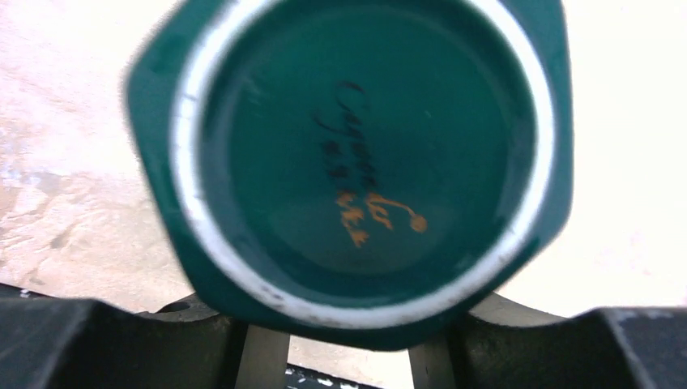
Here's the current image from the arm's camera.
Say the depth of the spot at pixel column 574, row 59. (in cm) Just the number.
15.0
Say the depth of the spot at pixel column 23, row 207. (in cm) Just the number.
15.2
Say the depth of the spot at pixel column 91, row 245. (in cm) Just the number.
15.8
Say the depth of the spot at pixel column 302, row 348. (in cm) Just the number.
17.8
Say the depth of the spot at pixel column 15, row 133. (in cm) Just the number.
14.4
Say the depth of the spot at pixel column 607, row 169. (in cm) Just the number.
16.3
